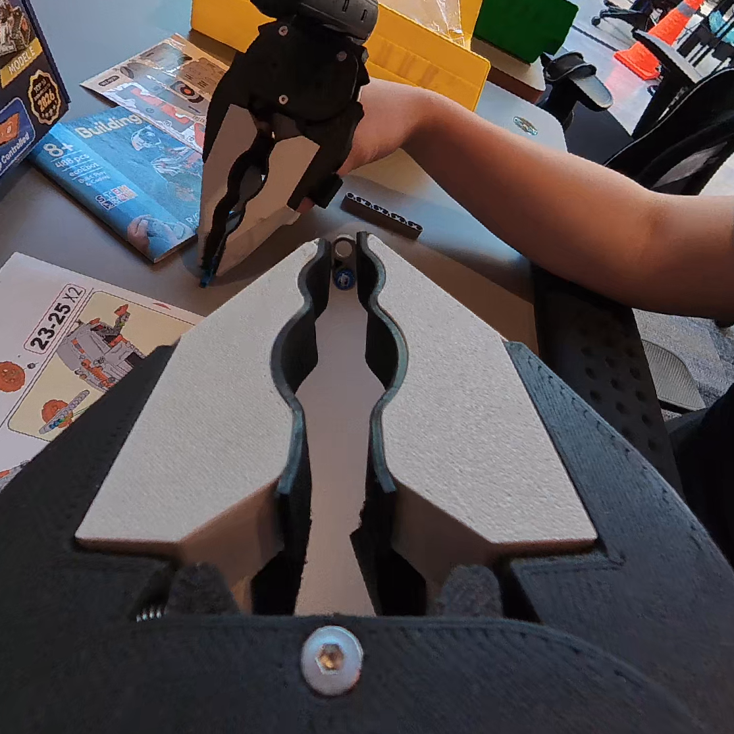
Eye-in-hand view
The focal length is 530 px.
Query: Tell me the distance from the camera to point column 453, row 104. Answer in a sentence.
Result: Relative to the camera, point column 453, row 104 sits at a depth of 37.8 centimeters.
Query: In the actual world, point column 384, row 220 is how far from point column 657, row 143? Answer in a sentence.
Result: As the crow flies, point column 384, row 220 to point column 657, row 143 is 87.8 centimeters.
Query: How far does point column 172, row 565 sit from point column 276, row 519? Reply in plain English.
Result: Straight-line distance, point column 276, row 519 to point column 172, row 565: 1.4 centimeters.
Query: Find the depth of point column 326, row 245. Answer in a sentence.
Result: Seen from the camera, point column 326, row 245 lies at a depth of 12.7 centimeters.
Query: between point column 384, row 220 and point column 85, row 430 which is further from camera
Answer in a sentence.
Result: Between point column 384, row 220 and point column 85, row 430, the more distant from the lens is point column 384, row 220.
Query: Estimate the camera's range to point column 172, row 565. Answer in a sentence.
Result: In this image, the depth of point column 172, row 565 is roughly 6.6 centimeters.
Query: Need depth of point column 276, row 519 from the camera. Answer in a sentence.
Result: The range from the camera to point column 276, row 519 is 7.4 centimeters.
